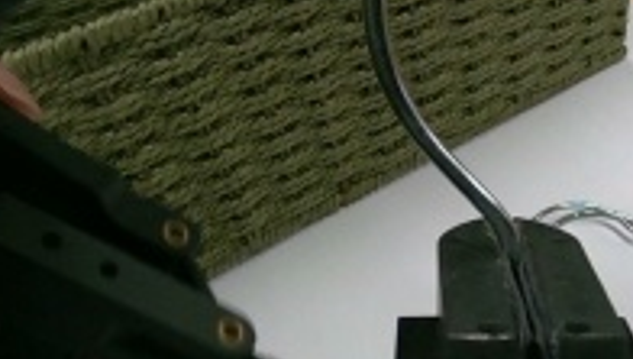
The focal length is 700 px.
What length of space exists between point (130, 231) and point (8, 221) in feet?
0.069

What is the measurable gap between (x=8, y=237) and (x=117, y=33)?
0.139 m

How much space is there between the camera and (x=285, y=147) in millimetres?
301

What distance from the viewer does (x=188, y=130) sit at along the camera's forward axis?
27.7cm

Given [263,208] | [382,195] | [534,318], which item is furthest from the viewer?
[382,195]

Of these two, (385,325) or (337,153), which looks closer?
(385,325)

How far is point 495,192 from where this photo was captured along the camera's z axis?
32.0cm

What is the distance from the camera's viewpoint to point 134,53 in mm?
254

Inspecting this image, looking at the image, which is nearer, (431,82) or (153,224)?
(153,224)

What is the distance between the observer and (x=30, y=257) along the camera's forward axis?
0.400 feet

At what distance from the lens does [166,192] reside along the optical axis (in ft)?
0.935

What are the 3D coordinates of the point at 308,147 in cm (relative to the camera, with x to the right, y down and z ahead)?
(-0.2, -1.3, 30.9)

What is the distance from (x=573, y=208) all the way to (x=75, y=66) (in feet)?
0.665

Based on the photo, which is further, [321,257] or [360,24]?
[321,257]

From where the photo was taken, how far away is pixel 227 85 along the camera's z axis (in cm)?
27.6

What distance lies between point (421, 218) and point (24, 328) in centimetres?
21.0

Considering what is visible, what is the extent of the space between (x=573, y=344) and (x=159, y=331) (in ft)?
0.253

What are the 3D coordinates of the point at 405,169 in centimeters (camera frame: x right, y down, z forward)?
(4.4, -0.5, 34.0)

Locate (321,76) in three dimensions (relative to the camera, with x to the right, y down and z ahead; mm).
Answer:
(3, -42, 296)

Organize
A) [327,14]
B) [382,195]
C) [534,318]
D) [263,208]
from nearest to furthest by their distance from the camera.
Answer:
[534,318] → [327,14] → [263,208] → [382,195]

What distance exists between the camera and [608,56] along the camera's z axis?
372mm

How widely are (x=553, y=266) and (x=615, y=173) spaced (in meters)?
0.250

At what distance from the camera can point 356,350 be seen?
0.268 m
